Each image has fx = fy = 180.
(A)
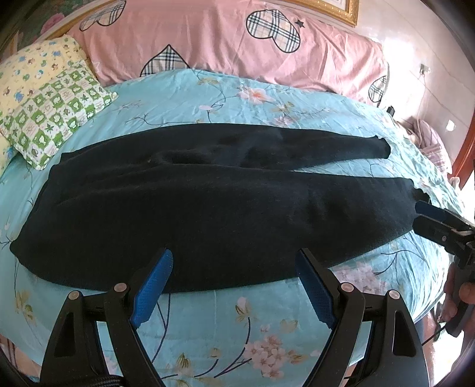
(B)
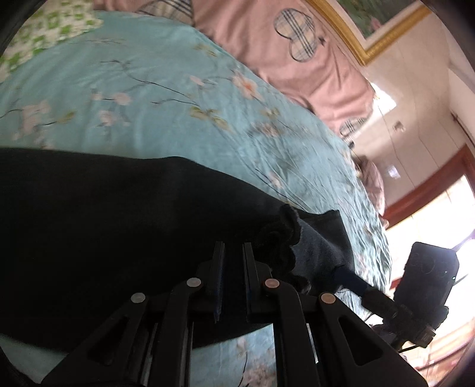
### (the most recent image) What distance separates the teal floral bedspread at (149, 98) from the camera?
200 mm

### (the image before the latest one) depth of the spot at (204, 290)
145 mm

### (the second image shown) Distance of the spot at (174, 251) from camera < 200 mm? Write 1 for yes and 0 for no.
1

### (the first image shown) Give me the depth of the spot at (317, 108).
442 mm

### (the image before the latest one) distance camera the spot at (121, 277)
135 mm

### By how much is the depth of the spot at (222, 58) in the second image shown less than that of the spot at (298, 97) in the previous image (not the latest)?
107 mm

